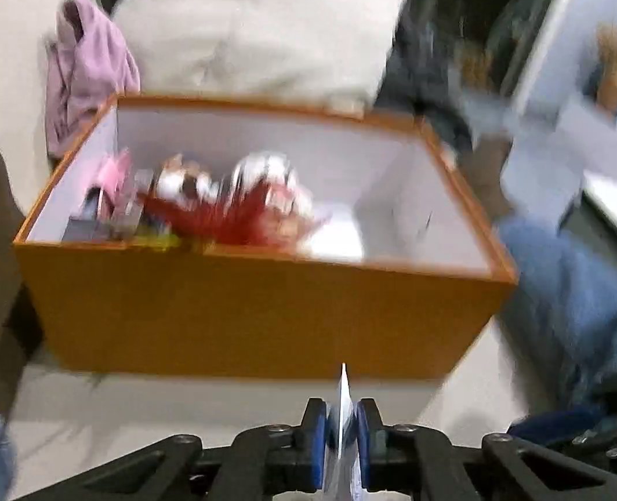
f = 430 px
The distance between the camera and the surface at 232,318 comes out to 25 centimetres.
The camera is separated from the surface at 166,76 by 52 centimetres.
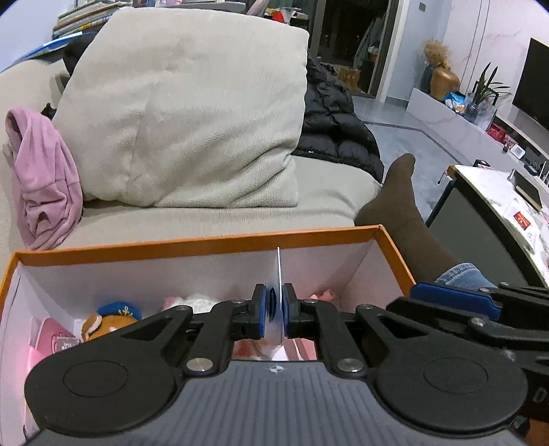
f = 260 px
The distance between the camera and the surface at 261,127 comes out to 33 centimetres.
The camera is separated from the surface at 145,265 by 16 centimetres.
